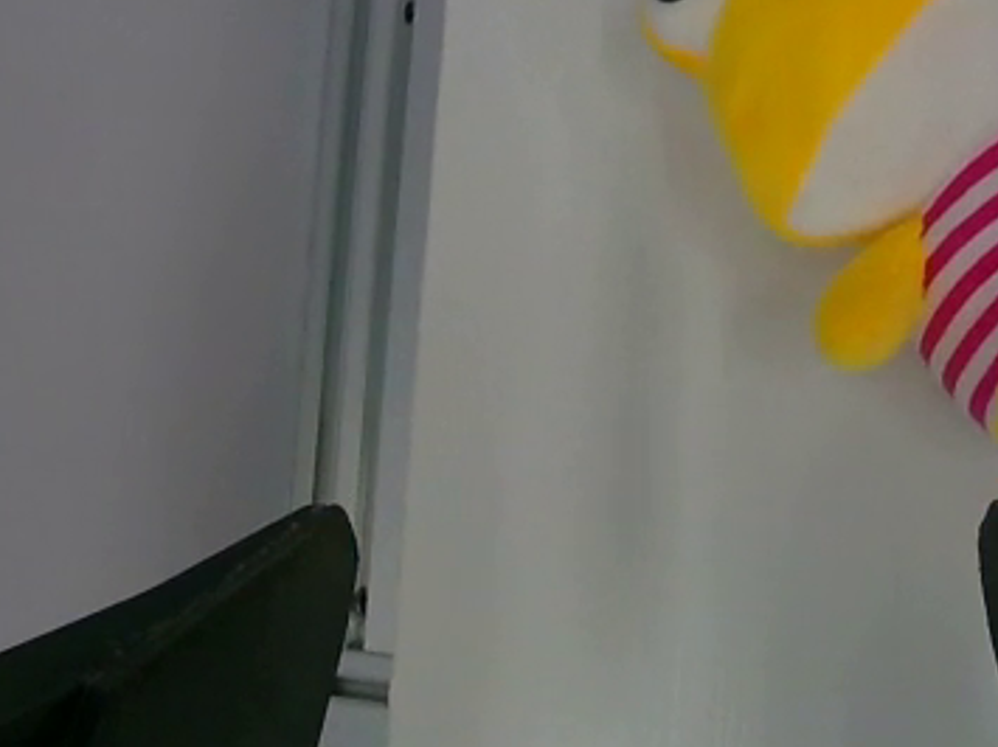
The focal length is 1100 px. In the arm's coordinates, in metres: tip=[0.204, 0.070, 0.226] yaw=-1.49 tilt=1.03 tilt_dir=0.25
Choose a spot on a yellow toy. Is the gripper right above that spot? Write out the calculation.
Yellow toy: pixel (875, 49)
Spot straight below the gripper: (855, 534)
Error right in the image ~ 0.020 m
Error up in the image ~ 0.119 m
Image right, in the arm's axes = (cos(yaw), sin(yaw)) = (cos(-1.49), sin(-1.49)) = (0.081, -0.997)
Image up, in the arm's axes = (-sin(yaw), cos(yaw)) = (0.997, 0.081)
Move = error right * image right + error up * image up = 0.020 * (0.081, -0.997) + 0.119 * (0.997, 0.081) = (0.120, -0.010) m
New position = tip + move = (0.204, 0.070) + (0.120, -0.010) = (0.324, 0.060) m
Length of the move = sqrt(0.120**2 + (-0.010)**2) = 0.120 m
Lined up (within 0.02 m)? 0.120 >= 0.02, so no
